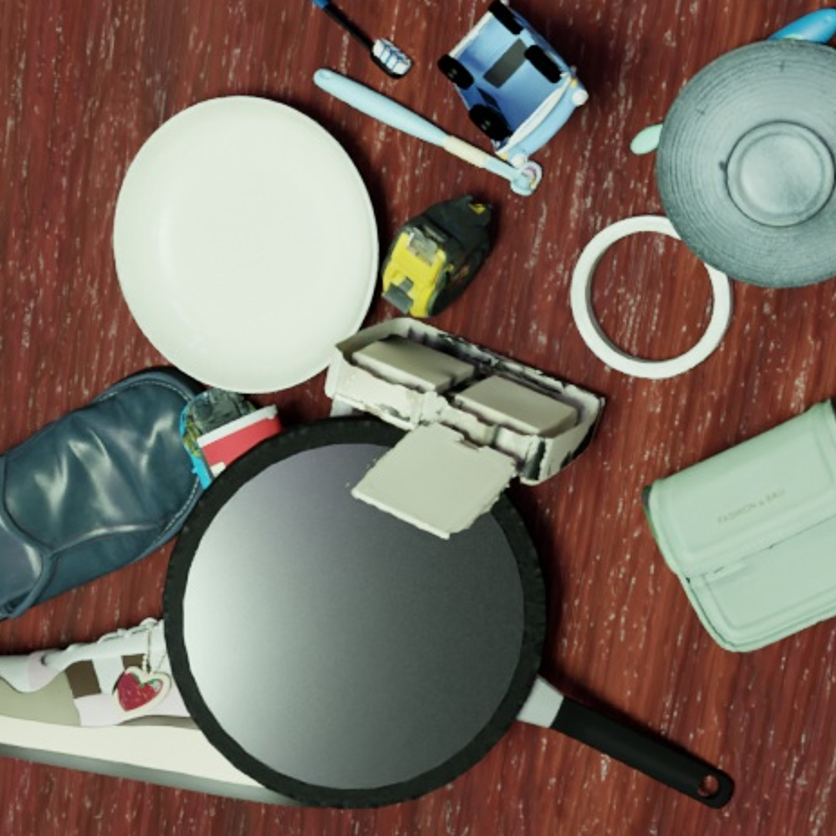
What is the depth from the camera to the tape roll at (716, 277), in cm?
94.8
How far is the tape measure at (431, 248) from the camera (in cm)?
96.4
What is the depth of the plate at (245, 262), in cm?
102.8
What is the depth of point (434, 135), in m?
0.98
